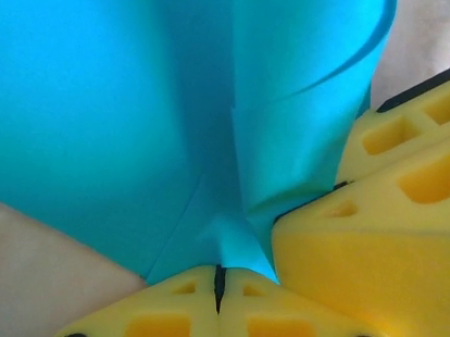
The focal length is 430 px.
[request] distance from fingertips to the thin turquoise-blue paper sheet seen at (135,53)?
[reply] Around 5.4 centimetres, I'd say.
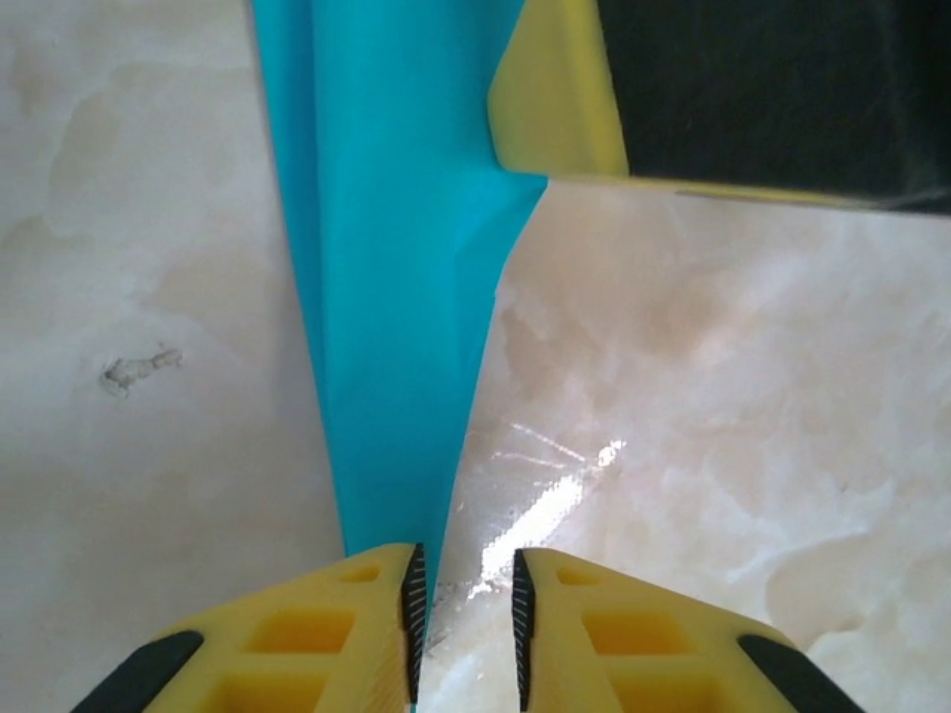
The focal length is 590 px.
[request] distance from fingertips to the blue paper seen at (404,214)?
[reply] Around 6.9 centimetres, I'd say.
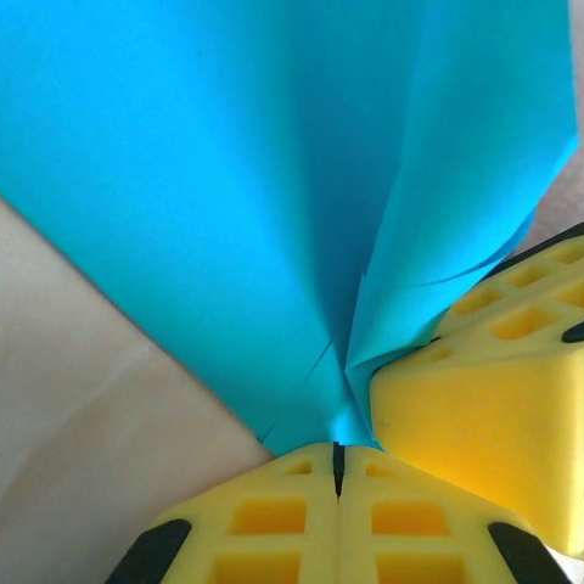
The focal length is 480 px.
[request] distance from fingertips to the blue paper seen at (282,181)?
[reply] Around 5.6 centimetres, I'd say.
